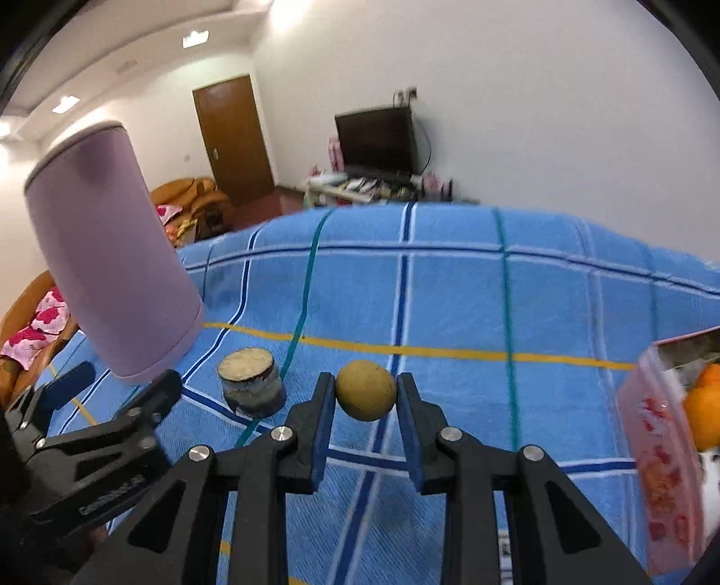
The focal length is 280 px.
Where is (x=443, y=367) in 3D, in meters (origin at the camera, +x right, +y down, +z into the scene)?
(0.053, 0.037, 0.173)

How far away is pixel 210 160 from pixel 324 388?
4425 millimetres

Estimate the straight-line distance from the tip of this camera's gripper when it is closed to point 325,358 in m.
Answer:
0.072

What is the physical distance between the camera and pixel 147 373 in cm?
19.5

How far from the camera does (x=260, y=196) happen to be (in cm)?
394.6

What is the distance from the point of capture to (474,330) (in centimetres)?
18.1

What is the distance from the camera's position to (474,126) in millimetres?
1089

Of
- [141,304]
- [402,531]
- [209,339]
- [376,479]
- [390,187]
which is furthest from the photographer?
[390,187]

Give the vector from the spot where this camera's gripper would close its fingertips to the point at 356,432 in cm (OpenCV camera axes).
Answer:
(-0.5, 3.4, 2.1)

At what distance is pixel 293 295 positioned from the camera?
0.232 meters

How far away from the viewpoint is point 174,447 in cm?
14.0

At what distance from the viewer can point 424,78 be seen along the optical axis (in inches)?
44.29

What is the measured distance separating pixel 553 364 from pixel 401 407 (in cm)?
12.7

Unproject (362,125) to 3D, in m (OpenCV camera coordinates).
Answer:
(-0.005, -1.238, 1.560)

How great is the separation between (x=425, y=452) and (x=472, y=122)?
151.5 centimetres

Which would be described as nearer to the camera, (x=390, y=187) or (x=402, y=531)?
(x=402, y=531)

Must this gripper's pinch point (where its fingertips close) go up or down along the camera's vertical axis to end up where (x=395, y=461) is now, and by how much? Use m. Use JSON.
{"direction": "down", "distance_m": 0.045}

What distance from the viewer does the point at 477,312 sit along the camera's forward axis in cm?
18.6

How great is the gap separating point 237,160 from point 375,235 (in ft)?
14.266

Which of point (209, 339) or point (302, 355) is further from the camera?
point (209, 339)

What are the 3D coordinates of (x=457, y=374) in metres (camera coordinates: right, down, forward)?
(0.061, 0.041, 0.167)

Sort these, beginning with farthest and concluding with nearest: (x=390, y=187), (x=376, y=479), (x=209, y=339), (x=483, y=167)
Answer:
1. (x=390, y=187)
2. (x=483, y=167)
3. (x=209, y=339)
4. (x=376, y=479)

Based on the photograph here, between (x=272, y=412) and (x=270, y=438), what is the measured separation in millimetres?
96

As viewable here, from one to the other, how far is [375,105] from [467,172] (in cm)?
87.5

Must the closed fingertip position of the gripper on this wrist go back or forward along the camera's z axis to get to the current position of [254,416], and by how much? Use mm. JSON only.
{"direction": "forward", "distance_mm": 31}

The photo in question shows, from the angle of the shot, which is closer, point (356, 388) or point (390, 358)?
point (356, 388)

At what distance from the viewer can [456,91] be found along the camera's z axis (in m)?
1.036
